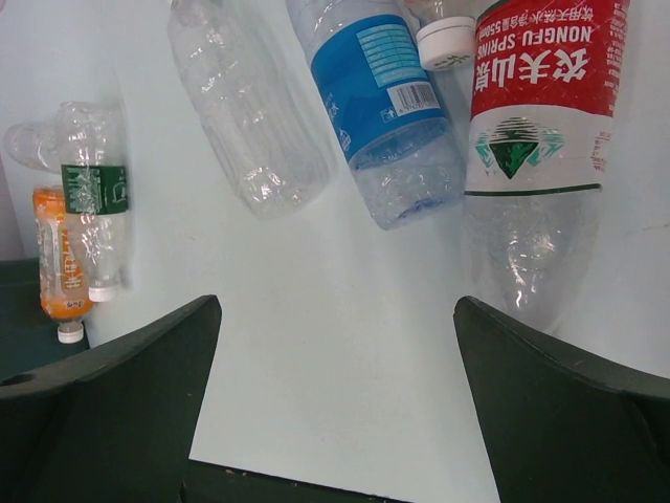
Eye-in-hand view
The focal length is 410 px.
Question: In the left-right direction, how far is the blue-capped bottle from the fingers?
Answer: 2.8 centimetres to the right

Question: Work out how far left or right the white cap at pixel 445,41 is from the claw.
Answer: 5.5 centimetres to the right

Question: 20 centimetres forward along the gripper axis — would that still leave it short of the white cap at pixel 445,41?
Answer: No

